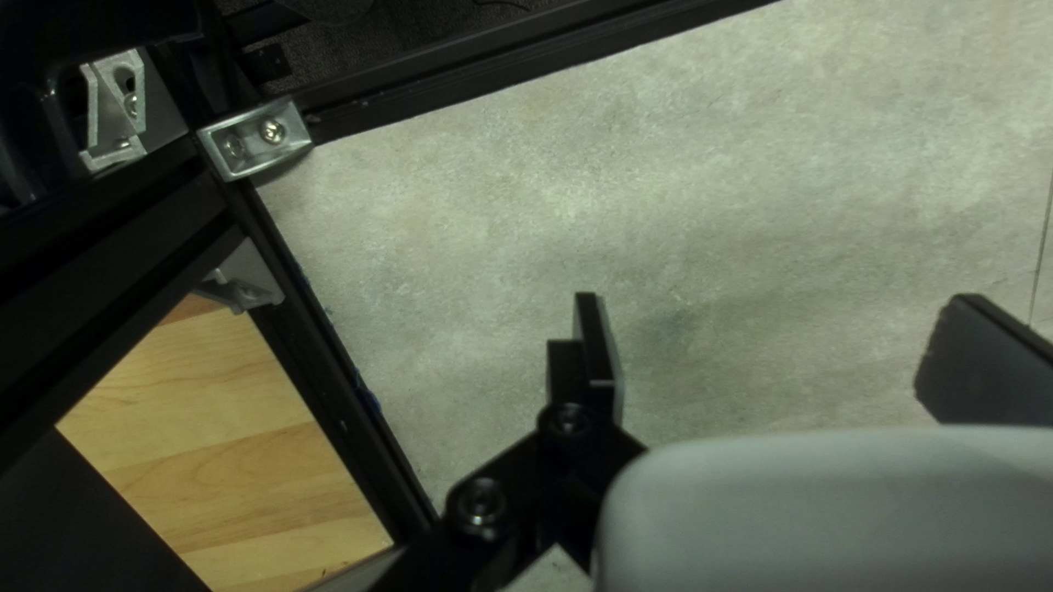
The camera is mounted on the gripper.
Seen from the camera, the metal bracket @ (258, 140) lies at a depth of 21.4 cm.
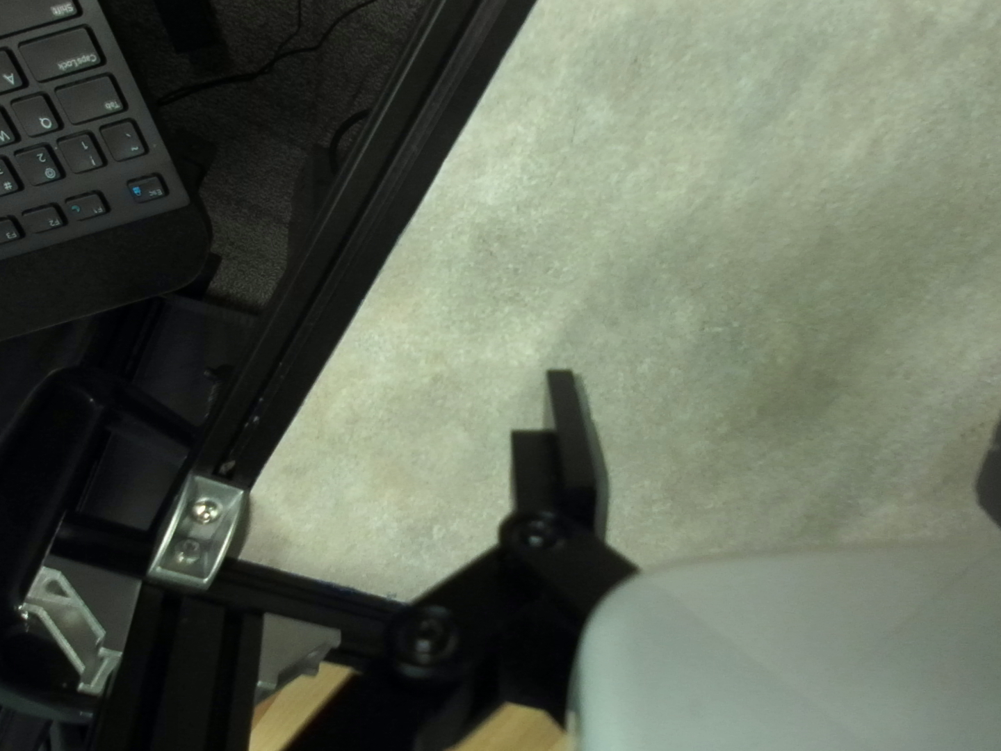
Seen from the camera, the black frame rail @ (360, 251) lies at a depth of 20.5 cm.
